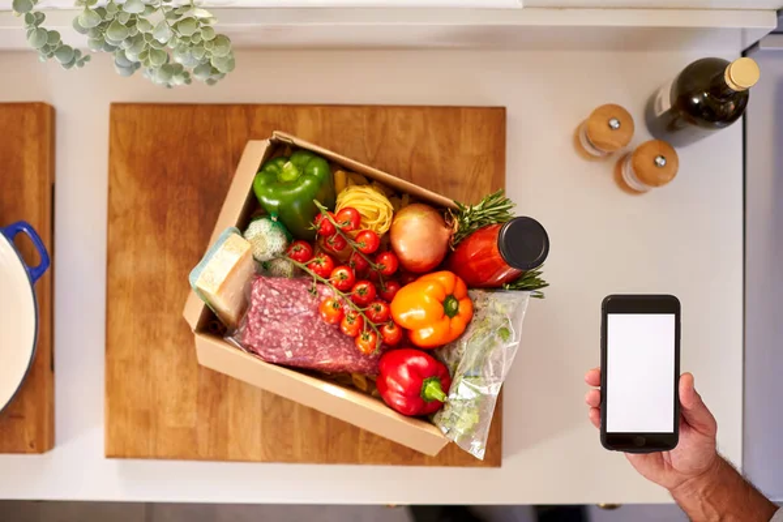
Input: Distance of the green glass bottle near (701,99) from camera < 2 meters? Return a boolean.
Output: true
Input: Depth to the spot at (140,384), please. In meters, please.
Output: 1.215 meters or so.
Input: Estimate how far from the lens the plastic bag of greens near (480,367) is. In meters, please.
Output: About 1.052 meters.
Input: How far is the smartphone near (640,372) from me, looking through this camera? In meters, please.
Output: Around 1.005 meters.
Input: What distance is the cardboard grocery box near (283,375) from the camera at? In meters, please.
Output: I'd say 1.070 meters.
